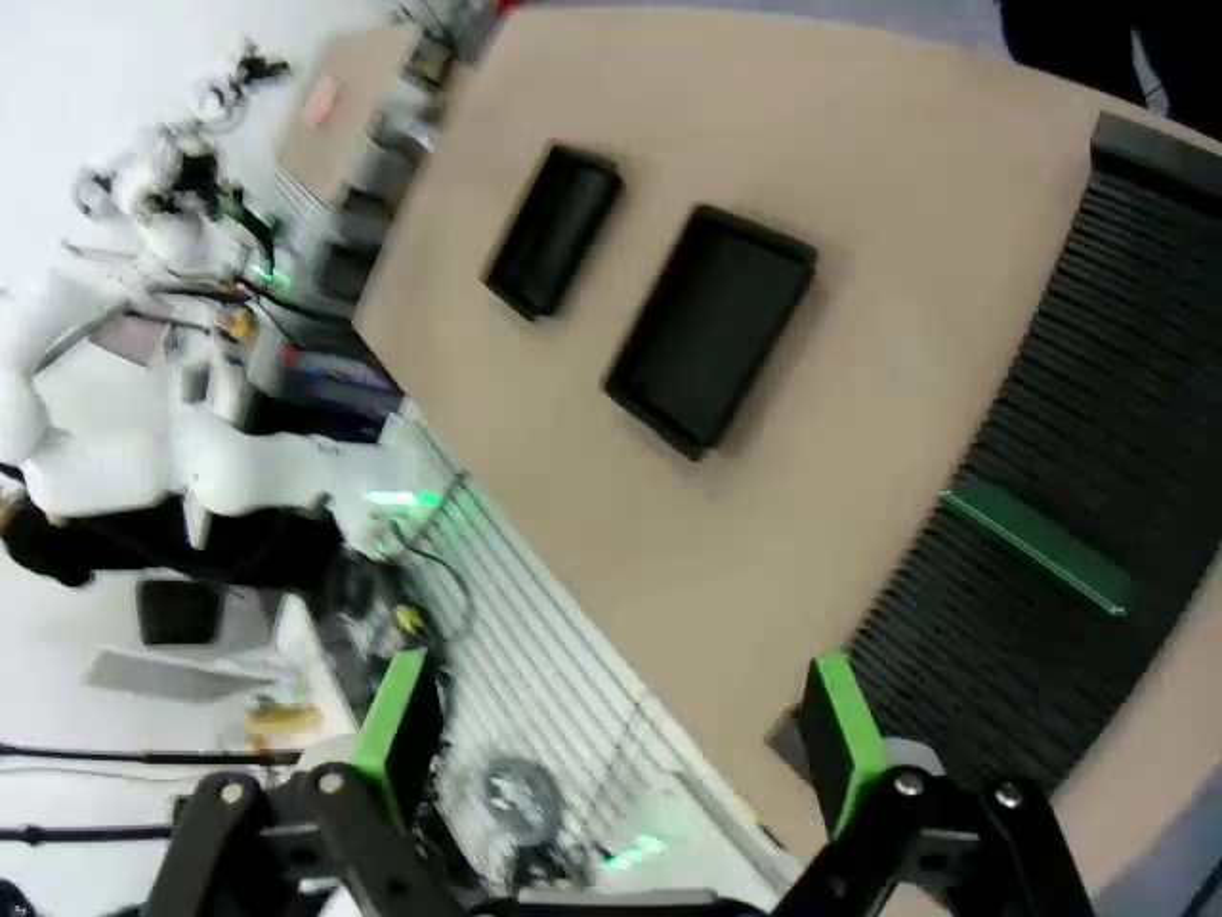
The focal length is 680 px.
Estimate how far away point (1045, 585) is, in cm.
35.0
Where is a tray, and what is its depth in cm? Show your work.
Position in the image: (711, 323)
Edge pixels: (654, 429), (763, 227)
Span in the image = √((763 - 654)² + (429 - 227)²) = 230 px
Real span ≈ 18.9 cm
Depth = focal length × real span / span in the image = 680 × 18.9 / 230 = 55.9 cm
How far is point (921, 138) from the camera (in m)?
0.449
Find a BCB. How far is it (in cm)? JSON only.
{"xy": [1030, 545], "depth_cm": 33.6}
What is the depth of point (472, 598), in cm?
97.9
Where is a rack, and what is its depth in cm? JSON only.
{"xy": [1129, 383], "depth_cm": 32.2}
